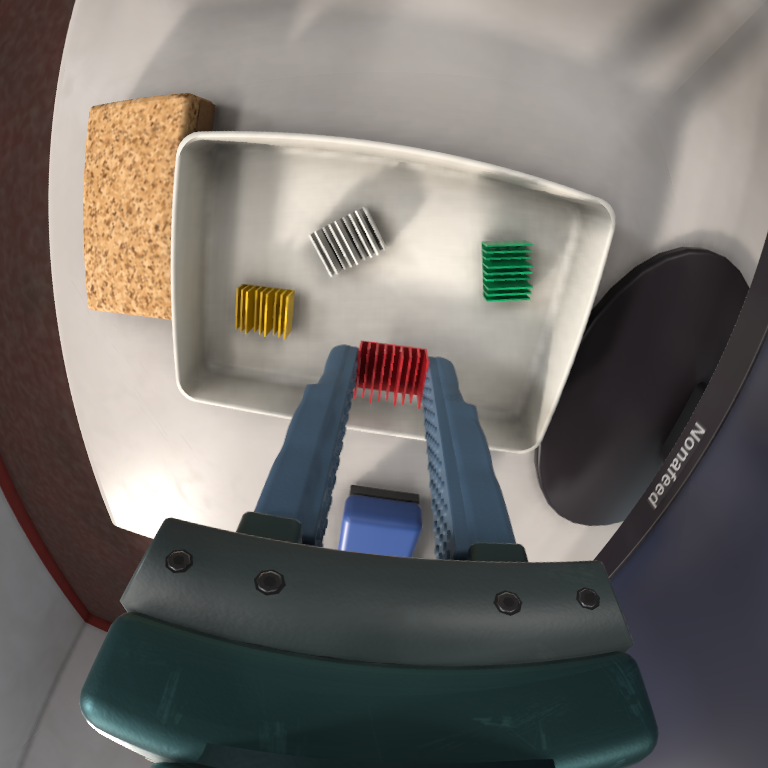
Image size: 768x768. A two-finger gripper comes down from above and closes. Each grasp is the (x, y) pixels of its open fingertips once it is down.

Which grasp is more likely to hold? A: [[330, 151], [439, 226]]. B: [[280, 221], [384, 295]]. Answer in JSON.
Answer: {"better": "B", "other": "misses"}

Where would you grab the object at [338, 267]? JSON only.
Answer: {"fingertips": [[327, 198], [370, 281]]}

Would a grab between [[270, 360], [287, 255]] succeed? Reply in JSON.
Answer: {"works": true}

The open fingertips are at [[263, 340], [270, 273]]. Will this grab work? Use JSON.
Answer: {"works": true}

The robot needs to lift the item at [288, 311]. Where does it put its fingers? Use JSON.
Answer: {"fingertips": [[264, 349], [269, 264]]}

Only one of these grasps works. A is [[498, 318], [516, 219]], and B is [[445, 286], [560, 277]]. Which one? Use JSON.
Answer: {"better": "A", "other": "blocked"}

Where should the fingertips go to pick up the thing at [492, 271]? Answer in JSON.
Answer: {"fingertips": [[467, 304], [544, 236]]}

